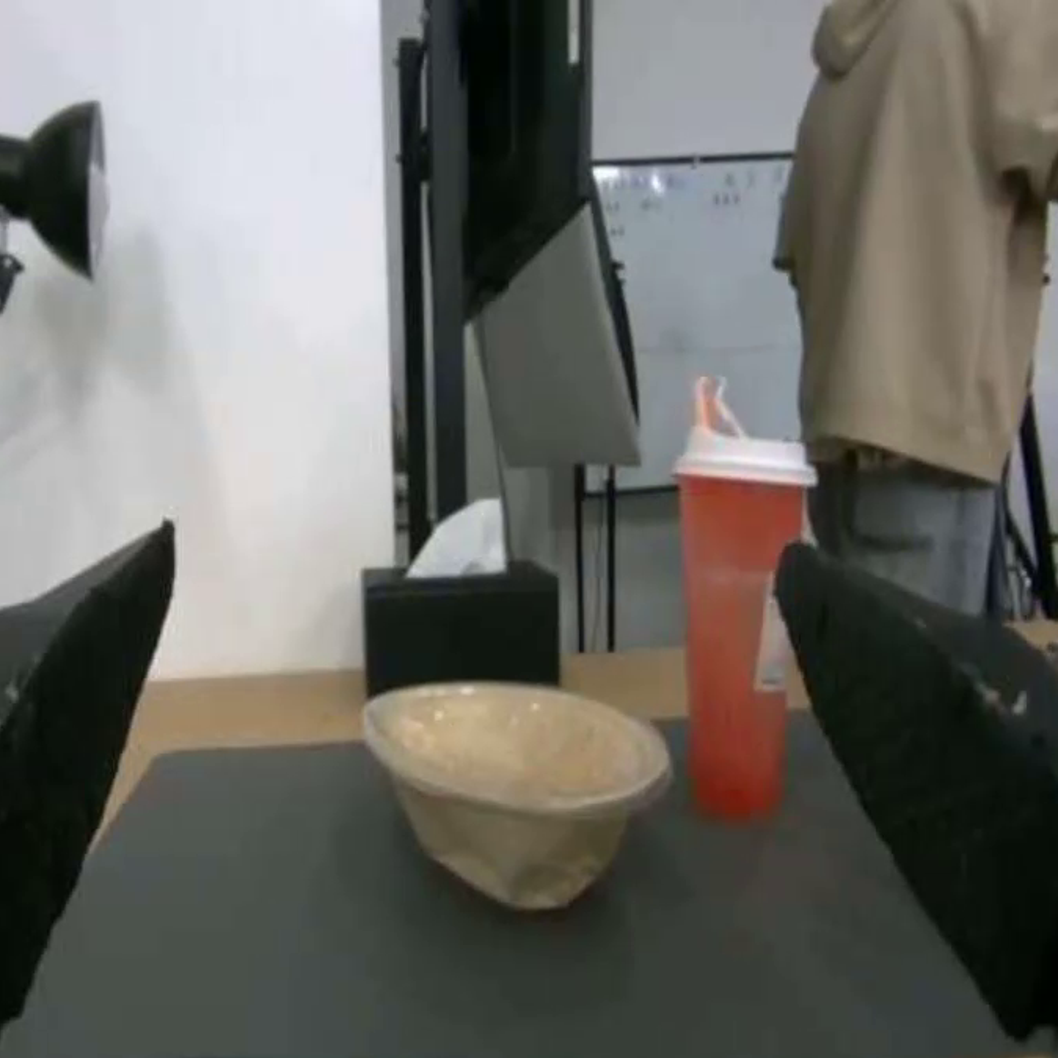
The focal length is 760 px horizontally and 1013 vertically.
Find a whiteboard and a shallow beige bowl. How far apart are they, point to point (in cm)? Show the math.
Whiteboard: pixel (693, 222), depth ≈ 275.5 cm
Shallow beige bowl: pixel (542, 751), depth ≈ 51.4 cm
Offset in the image plane ≈ 137.9 cm
Depth offset = 275.5 - 51.4 = 224.1 cm
Distance = sqrt(offset in the image plane^2 + depth offset^2) = sqrt(137.9^2 + 224.1^2) = 263.1 cm
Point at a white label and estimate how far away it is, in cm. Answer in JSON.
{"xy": [771, 664], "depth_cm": 49.8}
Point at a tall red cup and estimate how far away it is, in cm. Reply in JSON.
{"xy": [740, 484], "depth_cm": 48.3}
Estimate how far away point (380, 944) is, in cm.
41.5
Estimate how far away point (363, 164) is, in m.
0.878
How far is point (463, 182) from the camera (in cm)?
100.6
